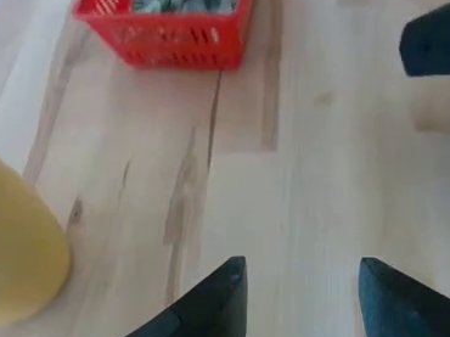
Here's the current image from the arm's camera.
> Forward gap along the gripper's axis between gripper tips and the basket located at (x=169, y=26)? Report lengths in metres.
The basket located at (x=169, y=26) is 0.174m ahead.
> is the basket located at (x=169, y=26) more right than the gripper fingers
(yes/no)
no
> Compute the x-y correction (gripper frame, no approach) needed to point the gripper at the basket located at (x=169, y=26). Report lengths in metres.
It's 0.073m to the left and 0.078m up in the gripper's frame.
